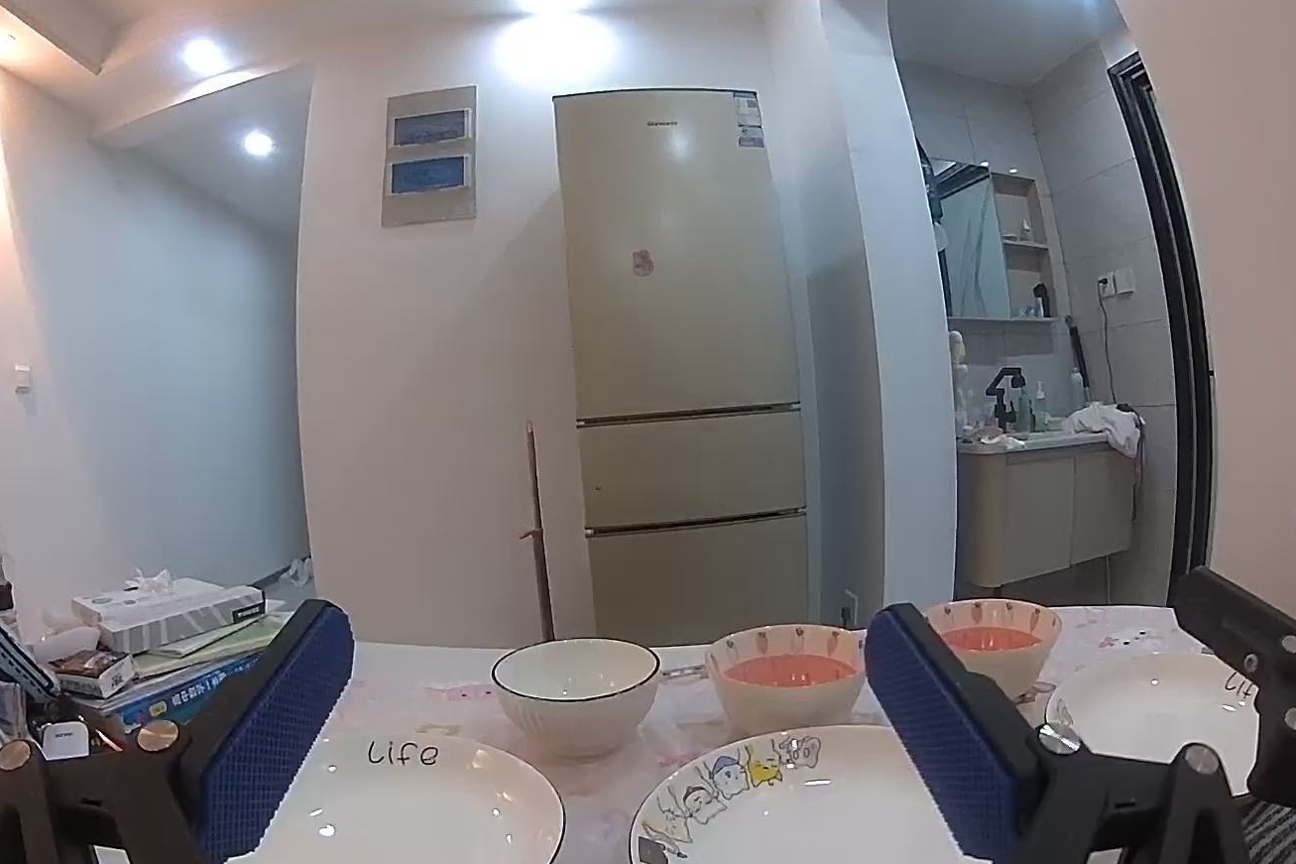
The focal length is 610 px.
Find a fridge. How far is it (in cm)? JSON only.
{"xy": [686, 372], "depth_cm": 135.6}
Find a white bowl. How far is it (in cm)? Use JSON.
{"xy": [593, 703], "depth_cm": 34.8}
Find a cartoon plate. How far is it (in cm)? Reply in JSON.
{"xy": [802, 851], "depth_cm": 24.0}
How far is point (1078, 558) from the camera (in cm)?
147.3
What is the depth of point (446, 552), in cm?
182.0
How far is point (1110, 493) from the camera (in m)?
1.464
